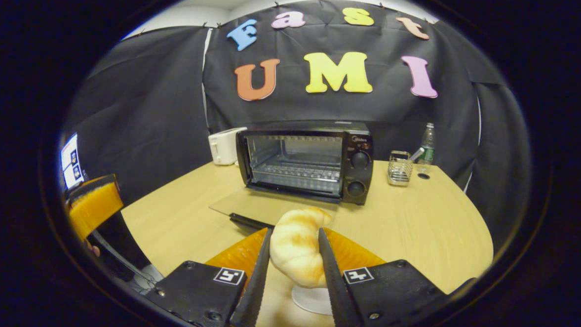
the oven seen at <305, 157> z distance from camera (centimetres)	64
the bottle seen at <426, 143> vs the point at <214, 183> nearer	bottle seen at <426, 143>
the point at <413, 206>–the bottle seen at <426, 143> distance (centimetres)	32
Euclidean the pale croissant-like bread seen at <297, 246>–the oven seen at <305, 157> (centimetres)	55
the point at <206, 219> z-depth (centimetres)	39
